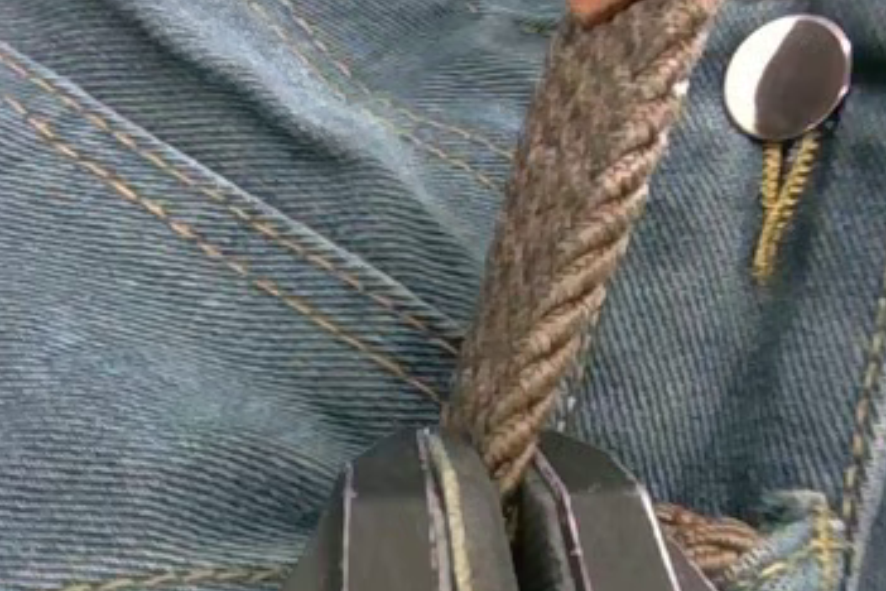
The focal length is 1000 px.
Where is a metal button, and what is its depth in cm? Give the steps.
Position in the image: (788, 71)
Edges: (738, 127), (840, 25)
Apparent span = sqrt((840 - 738)^2 + (127 - 25)^2) = 144 px
True span: about 1.6 cm
Depth = focal length * true span / apparent span = 1000 * 1.6 / 144 = 11.1 cm
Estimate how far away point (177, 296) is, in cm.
11.8
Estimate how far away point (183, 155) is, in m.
0.13
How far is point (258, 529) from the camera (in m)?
0.10
